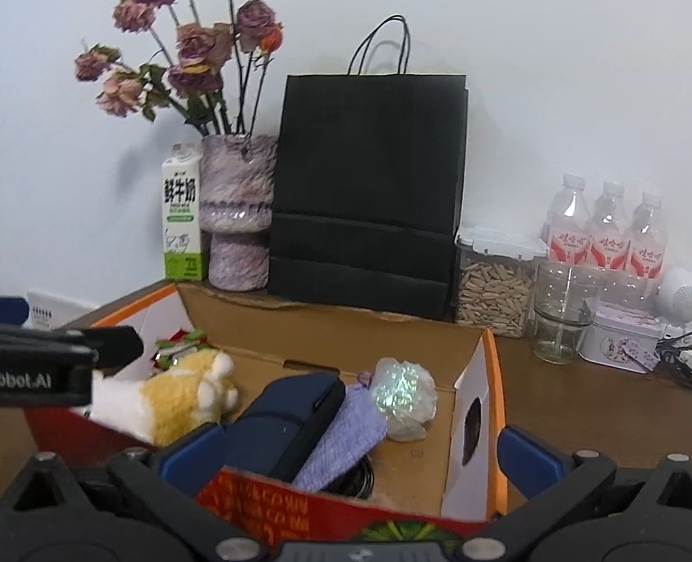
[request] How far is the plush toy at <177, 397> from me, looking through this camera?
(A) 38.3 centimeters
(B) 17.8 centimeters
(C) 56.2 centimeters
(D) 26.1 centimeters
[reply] (D) 26.1 centimeters
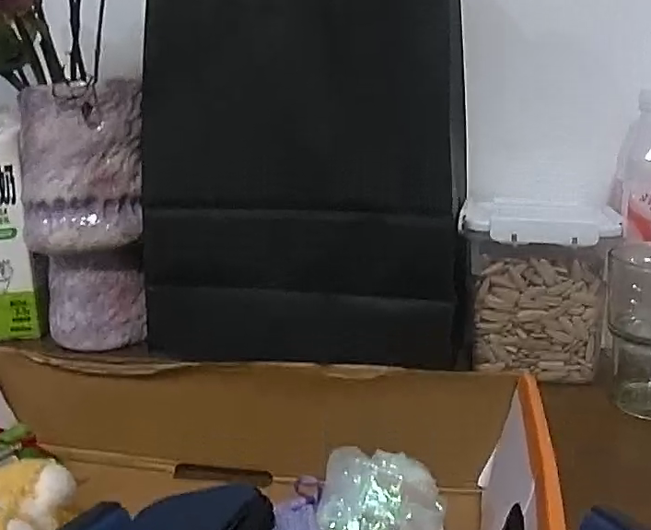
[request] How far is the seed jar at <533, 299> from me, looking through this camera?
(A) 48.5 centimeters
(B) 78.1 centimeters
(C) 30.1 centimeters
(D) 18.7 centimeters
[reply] (A) 48.5 centimeters
